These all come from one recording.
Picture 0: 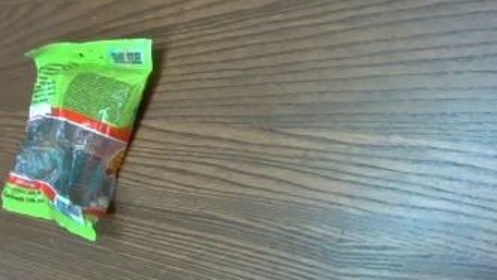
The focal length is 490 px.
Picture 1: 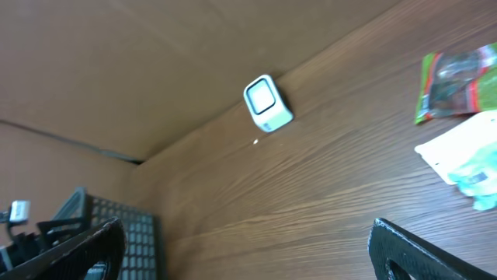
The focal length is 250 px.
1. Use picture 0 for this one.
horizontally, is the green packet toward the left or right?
Left.
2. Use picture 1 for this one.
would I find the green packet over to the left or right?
Right.
